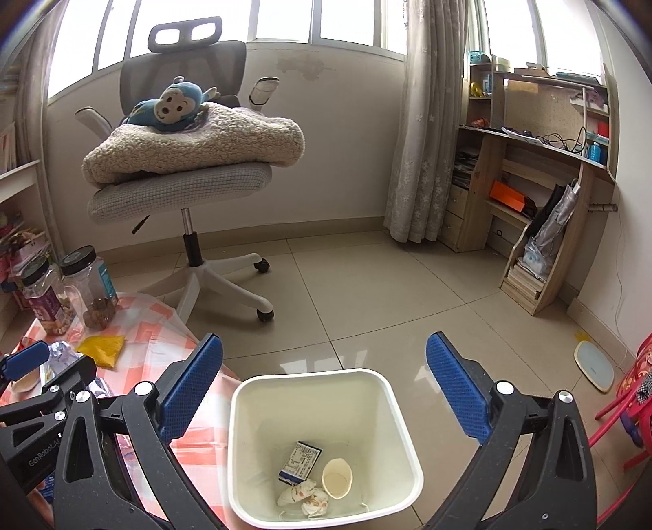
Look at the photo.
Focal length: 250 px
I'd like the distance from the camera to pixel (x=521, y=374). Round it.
approx. 0.59 m
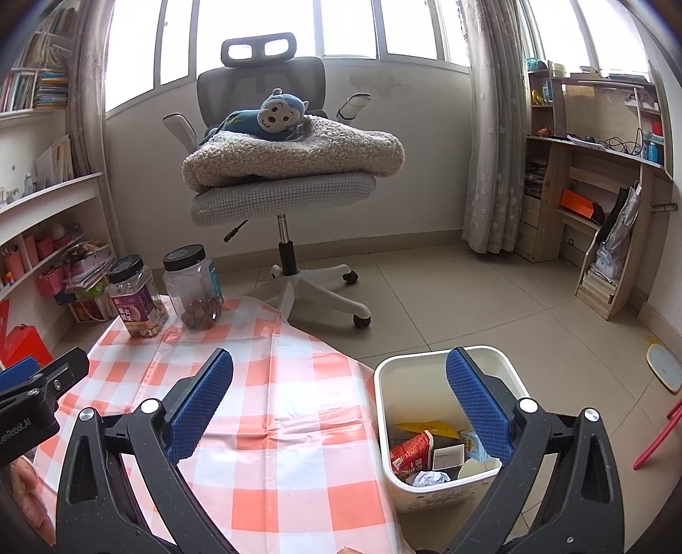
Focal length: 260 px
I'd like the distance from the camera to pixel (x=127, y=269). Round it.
approx. 0.40 m
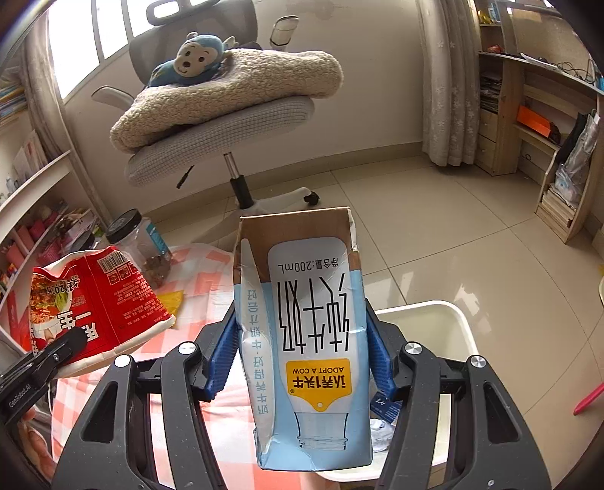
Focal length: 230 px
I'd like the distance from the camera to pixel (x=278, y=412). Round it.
approx. 0.08 m
